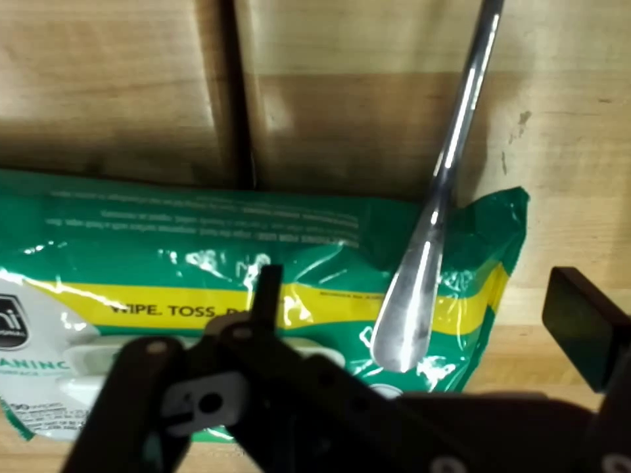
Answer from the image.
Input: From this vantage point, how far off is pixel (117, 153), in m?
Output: Maybe 0.189 meters.
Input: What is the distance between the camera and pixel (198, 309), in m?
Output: Roughly 0.176 meters.
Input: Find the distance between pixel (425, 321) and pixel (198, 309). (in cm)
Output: Looks like 8.2 centimeters.
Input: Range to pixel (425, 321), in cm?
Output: 16.9 centimeters.
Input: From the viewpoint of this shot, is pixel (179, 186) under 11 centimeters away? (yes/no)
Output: No.
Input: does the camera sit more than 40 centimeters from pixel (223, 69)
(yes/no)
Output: No.
